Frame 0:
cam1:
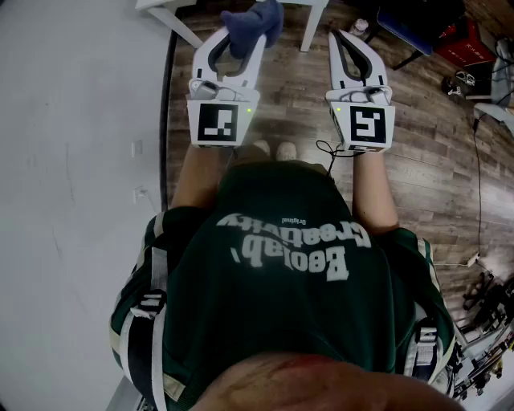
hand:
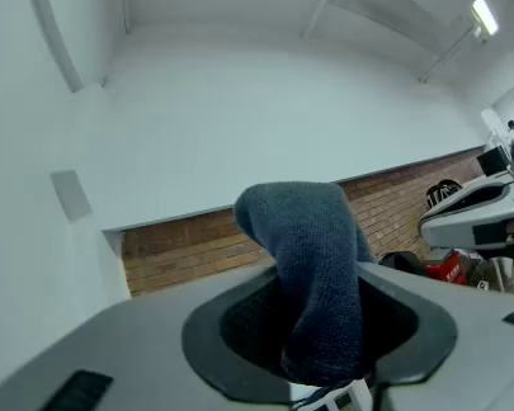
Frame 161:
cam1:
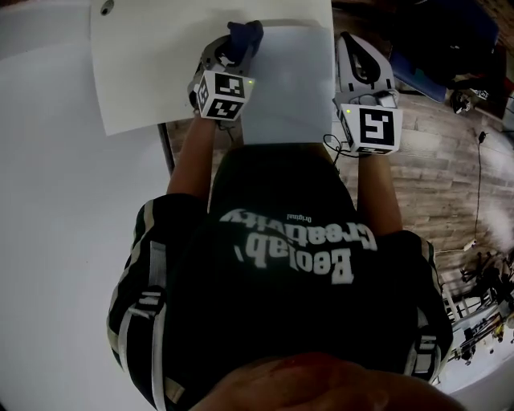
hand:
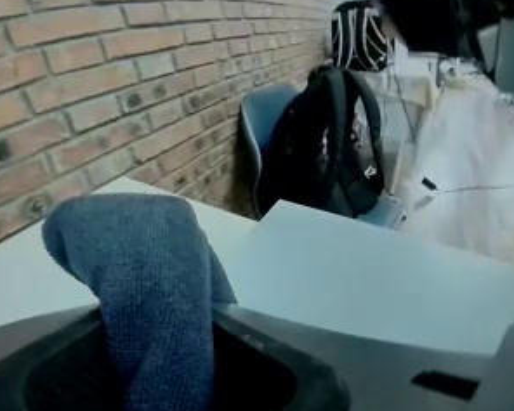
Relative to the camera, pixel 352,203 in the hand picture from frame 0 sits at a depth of 1.3m.
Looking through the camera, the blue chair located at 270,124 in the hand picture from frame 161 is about 0.9m away.
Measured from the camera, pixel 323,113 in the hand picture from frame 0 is 1.3m away.
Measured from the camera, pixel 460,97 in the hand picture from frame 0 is 2.1m away.
